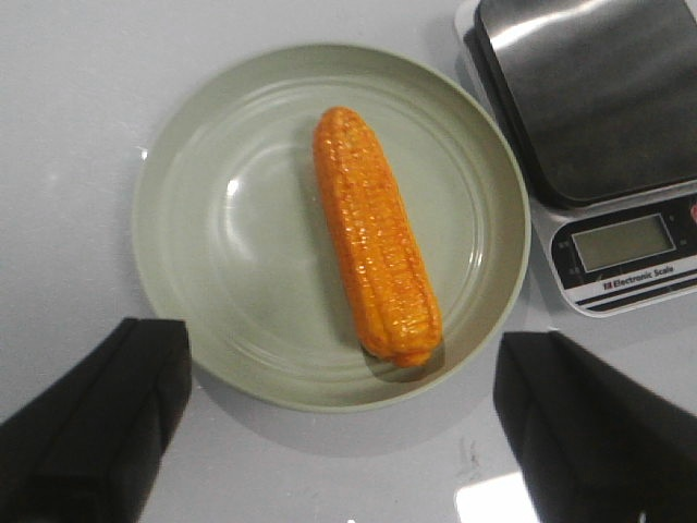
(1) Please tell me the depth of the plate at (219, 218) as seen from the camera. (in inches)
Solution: 11.0 inches.
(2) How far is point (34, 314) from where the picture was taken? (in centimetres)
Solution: 26.3 centimetres.
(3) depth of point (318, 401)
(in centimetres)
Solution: 23.9 centimetres.
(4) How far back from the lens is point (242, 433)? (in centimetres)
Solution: 25.5 centimetres.
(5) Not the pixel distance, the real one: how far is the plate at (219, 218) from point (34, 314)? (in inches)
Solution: 3.9 inches.
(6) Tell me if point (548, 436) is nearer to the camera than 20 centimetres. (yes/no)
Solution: Yes.
